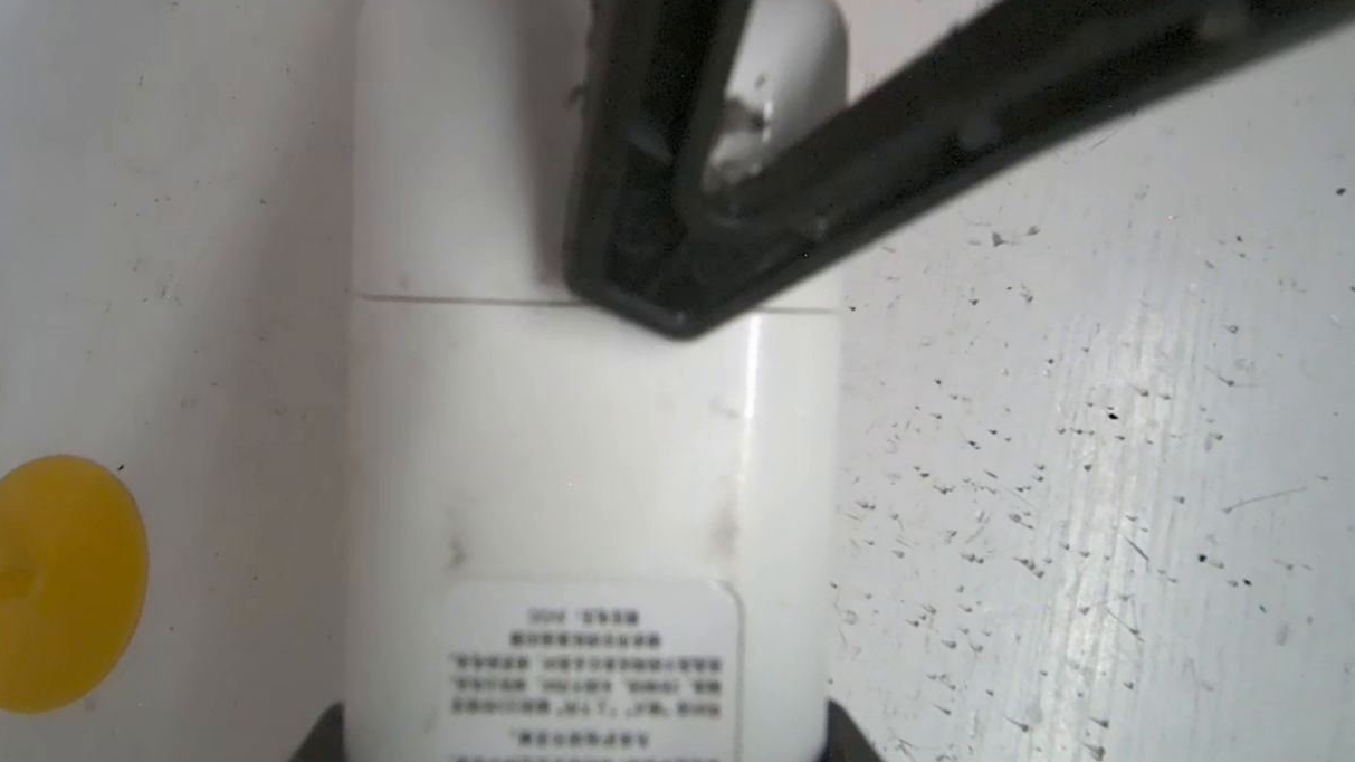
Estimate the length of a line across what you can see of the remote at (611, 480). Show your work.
Physical size ≈ 5.2 cm
Endpoints: (348, 476), (833, 485)
Size in pixels = sqrt((833 - 348)^2 + (485 - 476)^2) = 485 px
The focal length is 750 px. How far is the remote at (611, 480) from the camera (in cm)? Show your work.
Depth = focal length * physical size / size in pixels = 750 * 5.2 / 485 = 8.0 cm
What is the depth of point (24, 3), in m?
0.301
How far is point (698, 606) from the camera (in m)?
0.079
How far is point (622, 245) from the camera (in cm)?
6.8
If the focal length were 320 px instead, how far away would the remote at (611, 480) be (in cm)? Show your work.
Depth = focal length * physical size / size in pixels = 320 * 5.2 / 485 = 3.4 cm
